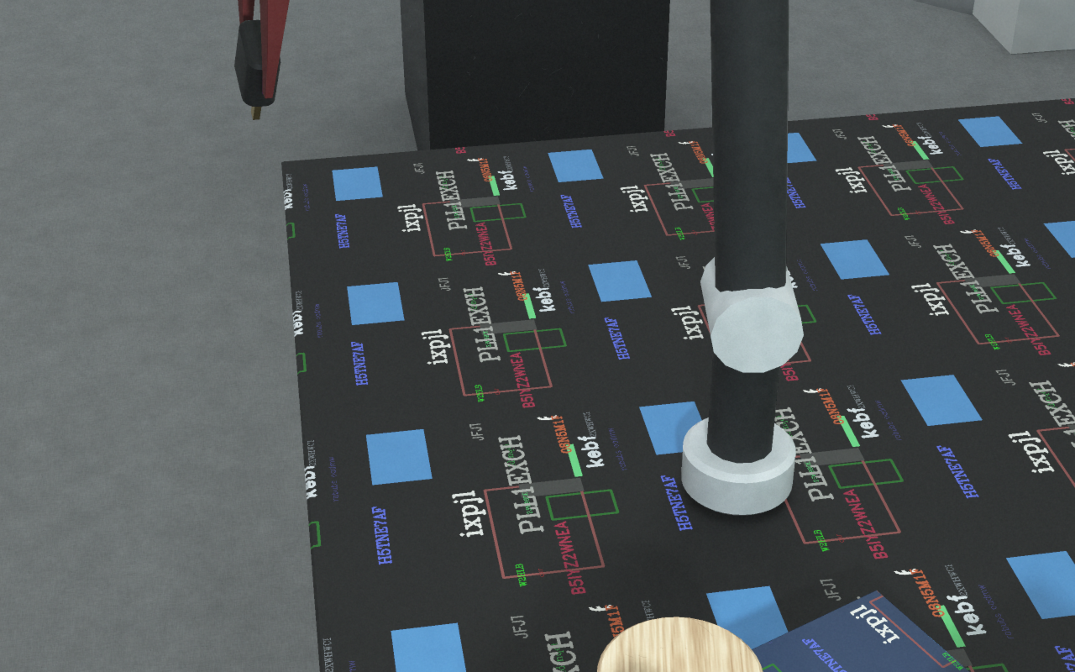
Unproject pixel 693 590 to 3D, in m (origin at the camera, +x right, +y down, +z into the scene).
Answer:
(0.098, 0.161, 1.039)

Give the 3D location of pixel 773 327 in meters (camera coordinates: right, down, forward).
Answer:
(0.145, -0.005, 1.017)

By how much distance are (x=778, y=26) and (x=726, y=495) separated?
323mm

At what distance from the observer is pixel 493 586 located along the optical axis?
1043mm

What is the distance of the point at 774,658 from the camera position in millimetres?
901

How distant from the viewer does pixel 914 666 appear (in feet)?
2.94

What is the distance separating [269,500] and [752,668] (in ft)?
6.03

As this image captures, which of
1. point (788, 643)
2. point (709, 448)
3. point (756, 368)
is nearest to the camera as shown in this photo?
point (788, 643)

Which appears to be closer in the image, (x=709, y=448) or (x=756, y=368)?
(x=756, y=368)

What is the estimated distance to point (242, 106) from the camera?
3657 mm

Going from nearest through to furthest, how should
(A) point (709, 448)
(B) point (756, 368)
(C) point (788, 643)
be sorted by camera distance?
1. (C) point (788, 643)
2. (B) point (756, 368)
3. (A) point (709, 448)

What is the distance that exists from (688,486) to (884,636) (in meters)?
0.23

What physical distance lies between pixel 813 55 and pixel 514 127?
1036 mm

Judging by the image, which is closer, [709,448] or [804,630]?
[804,630]

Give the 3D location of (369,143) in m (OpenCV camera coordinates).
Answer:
(-0.356, -0.410, 3.510)

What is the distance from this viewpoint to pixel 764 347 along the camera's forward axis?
102.6cm

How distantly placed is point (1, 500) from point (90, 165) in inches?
42.73

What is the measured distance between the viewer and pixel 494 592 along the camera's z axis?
40.89 inches

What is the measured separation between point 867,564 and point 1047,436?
7.86 inches

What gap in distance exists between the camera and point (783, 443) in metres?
1.11

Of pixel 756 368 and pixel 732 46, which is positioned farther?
pixel 756 368

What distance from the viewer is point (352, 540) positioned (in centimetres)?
108.0

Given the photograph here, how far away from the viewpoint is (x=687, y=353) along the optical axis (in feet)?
4.12
